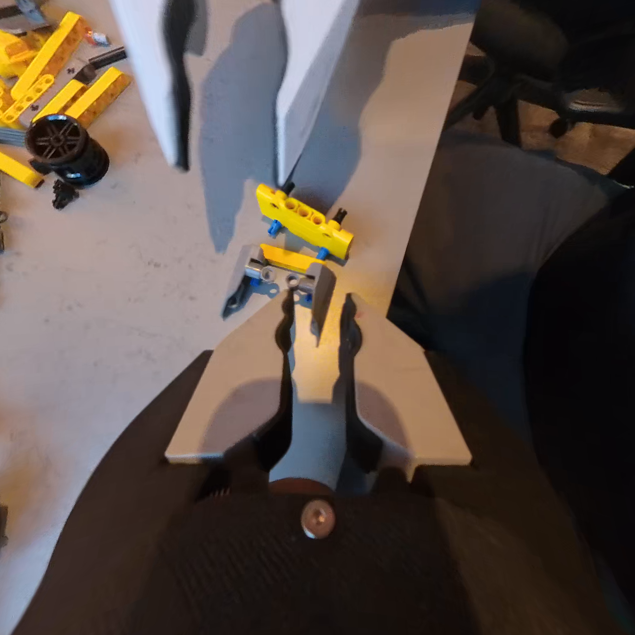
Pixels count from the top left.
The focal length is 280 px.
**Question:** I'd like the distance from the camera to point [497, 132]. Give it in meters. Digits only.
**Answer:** 0.948

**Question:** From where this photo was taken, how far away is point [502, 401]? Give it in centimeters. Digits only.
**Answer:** 23.9

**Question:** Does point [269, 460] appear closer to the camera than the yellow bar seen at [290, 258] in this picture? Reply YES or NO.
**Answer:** YES

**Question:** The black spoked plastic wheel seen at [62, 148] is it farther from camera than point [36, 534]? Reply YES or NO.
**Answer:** YES

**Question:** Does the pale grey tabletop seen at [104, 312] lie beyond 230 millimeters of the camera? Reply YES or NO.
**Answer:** NO

